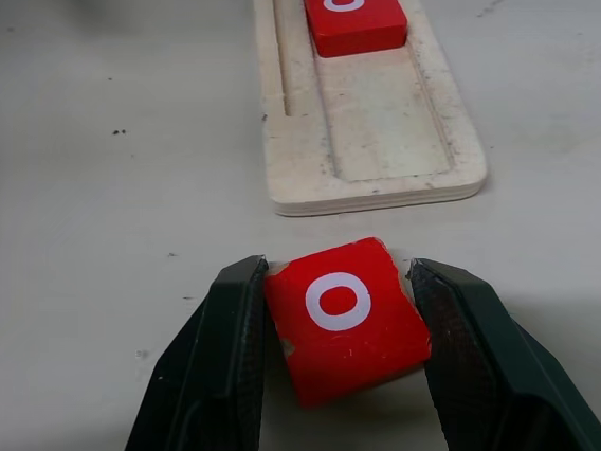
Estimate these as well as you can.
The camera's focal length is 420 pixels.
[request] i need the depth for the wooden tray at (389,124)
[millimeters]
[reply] 128 mm
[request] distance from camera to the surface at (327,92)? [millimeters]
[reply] 136 mm
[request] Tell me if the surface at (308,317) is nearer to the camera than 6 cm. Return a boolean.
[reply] False
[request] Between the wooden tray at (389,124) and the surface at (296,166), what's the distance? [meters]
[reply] 0.033 m
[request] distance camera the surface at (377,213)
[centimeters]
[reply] 11.4 cm
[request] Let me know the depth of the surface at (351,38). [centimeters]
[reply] 14.0 cm
